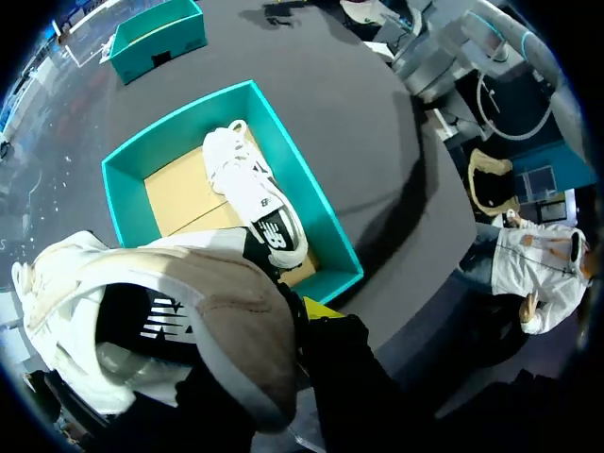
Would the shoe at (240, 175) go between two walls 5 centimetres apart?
No

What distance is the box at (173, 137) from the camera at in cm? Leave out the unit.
29.1

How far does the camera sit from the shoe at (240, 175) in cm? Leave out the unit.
29.5

